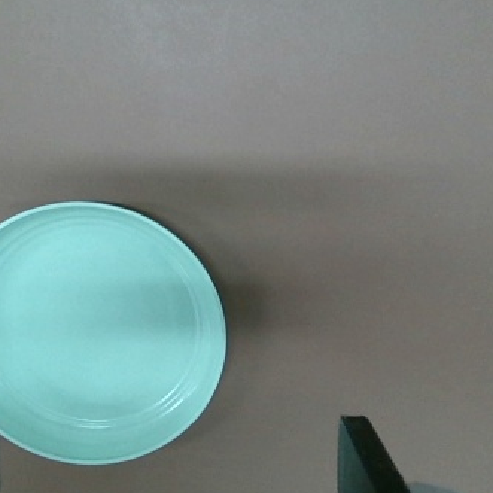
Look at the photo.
[request] Tell me whether the plate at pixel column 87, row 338 is left or right of the end effector.
[reply] Left
[request] Would the gripper still be short of the plate after advancing 6 in in the direction it points?
[reply] Yes
